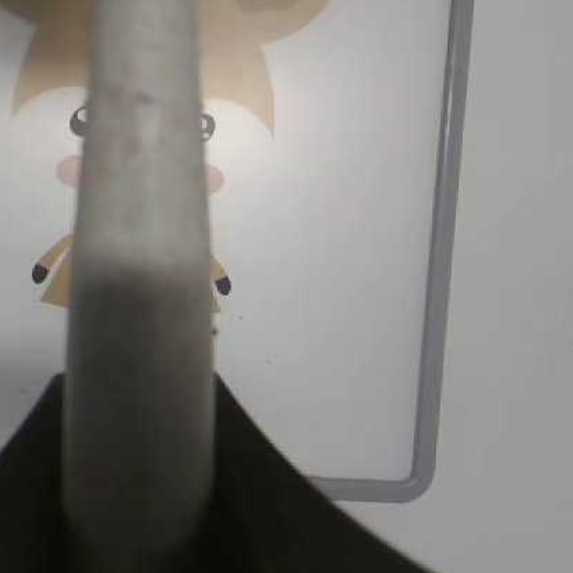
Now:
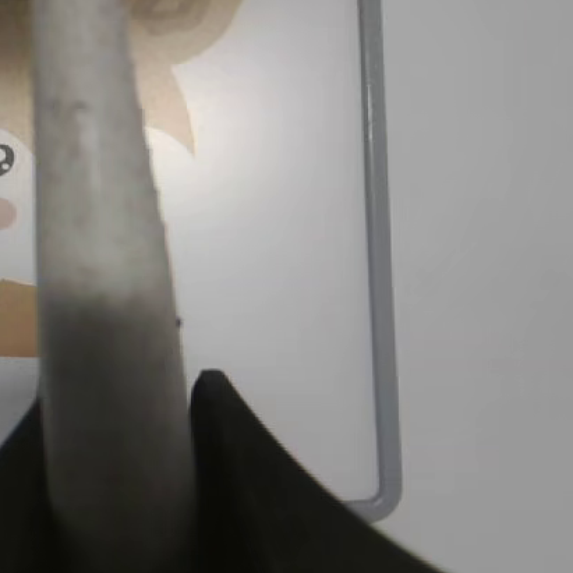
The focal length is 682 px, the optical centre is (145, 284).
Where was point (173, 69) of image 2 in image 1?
[262, 47]
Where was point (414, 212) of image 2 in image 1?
[480, 212]
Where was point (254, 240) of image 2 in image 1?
[321, 223]
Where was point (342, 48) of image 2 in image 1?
[430, 43]
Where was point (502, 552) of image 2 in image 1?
[522, 546]
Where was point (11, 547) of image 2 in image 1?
on the gripper
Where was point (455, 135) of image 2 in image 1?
[529, 141]
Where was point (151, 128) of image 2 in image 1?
[234, 104]
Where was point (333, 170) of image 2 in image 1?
[407, 163]
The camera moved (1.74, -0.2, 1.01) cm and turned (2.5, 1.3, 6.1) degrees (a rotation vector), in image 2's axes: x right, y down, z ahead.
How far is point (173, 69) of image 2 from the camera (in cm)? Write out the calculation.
Match in image 1: (262, 47)
Lens distortion: small
Corrected for the turn = (262, 47) rotated by (-2.5, -1.3, -6.1) degrees = (221, 71)
Disparity in x = 221 − 173 = 48 px
Pixels from centre = 221 − 145 = 76 px
Depth = (focal length × move right − pixels from centre × move ahead) ÷ disparity = (682 × 1.74 − 76 × 1.01) ÷ 48 = (1186.68 − 76.76) ÷ 48 = 1109.92 ÷ 48 = 23.1 cm
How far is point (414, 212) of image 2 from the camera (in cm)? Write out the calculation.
Match in image 1: (480, 212)
Lens distortion: small
Corrected for the turn = (480, 212) rotated by (-2.5, -1.3, -6.1) degrees = (452, 209)
Disparity in x = 452 − 414 = 38 px
Pixels from centre = 452 − 145 = 307 px
Depth = (focal length × move right − pixels from centre × move ahead) ÷ disparity = (682 × 1.74 − 307 × 1.01) ÷ 38 = (1186.68 − 310.07) ÷ 38 = 876.61 ÷ 38 = 23.1 cm
